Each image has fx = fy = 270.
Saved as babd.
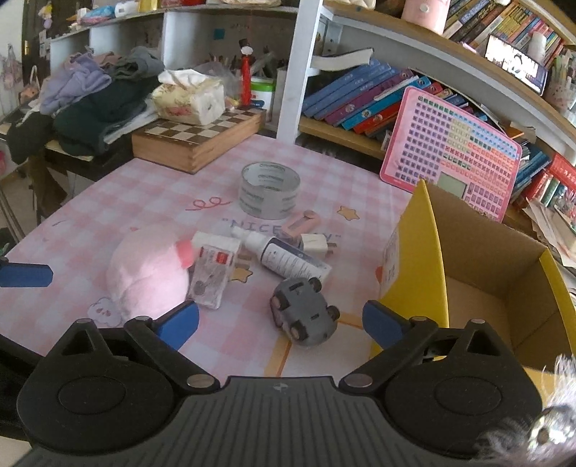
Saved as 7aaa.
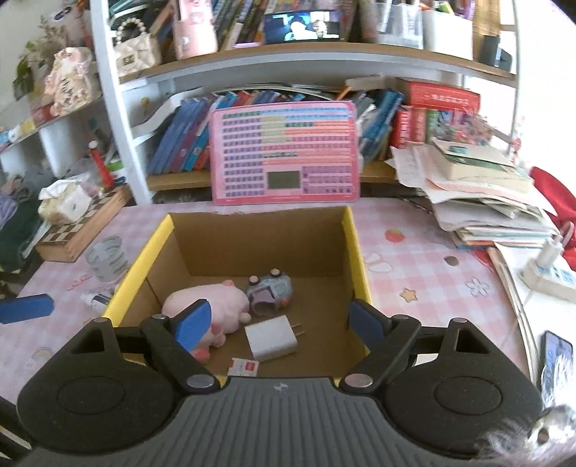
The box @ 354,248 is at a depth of 25.6 centimetres.
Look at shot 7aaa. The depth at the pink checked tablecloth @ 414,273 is 37.0 centimetres.
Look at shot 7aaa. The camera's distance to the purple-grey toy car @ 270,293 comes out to 32.2 centimetres.
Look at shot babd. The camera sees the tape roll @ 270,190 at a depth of 34.2 centimetres.
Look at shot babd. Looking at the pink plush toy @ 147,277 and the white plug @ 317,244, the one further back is the white plug.
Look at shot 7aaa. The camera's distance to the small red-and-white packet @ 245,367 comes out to 26.5 centimetres.
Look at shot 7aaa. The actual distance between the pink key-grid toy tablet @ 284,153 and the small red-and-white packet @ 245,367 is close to 42.2 centimetres.
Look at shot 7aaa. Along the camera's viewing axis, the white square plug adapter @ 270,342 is 27.5 centimetres out.
